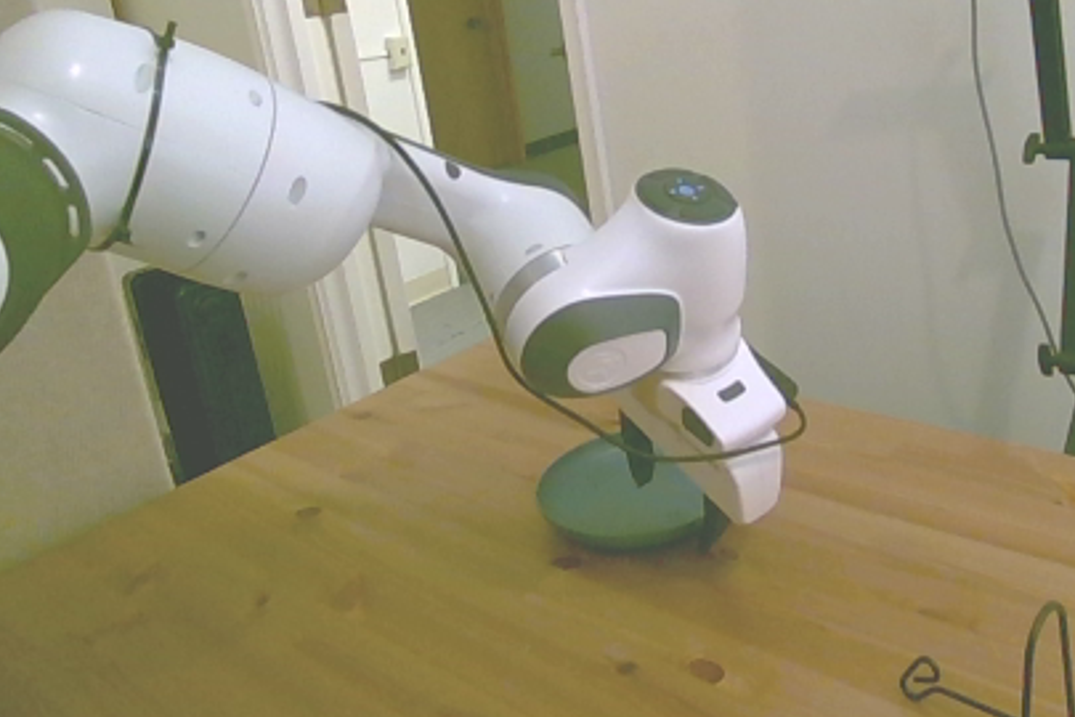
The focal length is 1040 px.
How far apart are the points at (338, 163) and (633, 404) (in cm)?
39.9
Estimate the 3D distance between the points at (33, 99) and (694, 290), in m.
0.39
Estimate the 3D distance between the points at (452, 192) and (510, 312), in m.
0.09
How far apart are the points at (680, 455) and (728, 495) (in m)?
0.06
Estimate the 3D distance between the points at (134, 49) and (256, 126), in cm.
6.0
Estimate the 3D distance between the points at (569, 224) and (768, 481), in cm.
23.8
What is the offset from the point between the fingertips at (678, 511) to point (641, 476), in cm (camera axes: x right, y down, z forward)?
-3.2, -2.7, 1.3
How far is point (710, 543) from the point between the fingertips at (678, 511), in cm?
5.2
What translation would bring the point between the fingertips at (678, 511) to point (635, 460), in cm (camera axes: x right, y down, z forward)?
-3.7, -4.3, 0.3
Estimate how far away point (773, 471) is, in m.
0.76
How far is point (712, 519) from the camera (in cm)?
82.3
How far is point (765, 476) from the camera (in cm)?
75.1
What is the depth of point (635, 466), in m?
0.91
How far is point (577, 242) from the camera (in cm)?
69.2
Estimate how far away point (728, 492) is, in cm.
76.7
